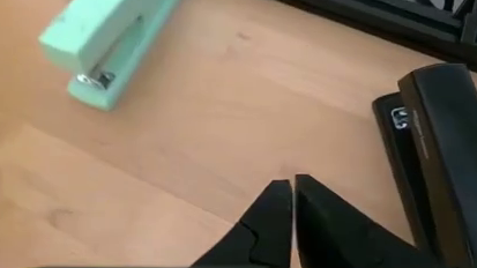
Prompt: After mirroring the image left-to-right, is the mint-green stapler seen at x=114, y=24 on the right or left side?
Response: right

Prompt: Shifting the black stapler seen at x=461, y=165 which way, right or left in the camera view, would widen the horizontal gap between it and the mint-green stapler seen at x=114, y=24?
Response: right

Prompt: A puck slides from the black stapler seen at x=461, y=165 horizontally toward the left border of the image. Will it go over the image's central vertical line?
Response: yes

Prompt: A curtain is raised over the photo from its bottom edge. Which of the mint-green stapler seen at x=114, y=24 or the black stapler seen at x=461, y=165 gets covered first?
Response: the black stapler

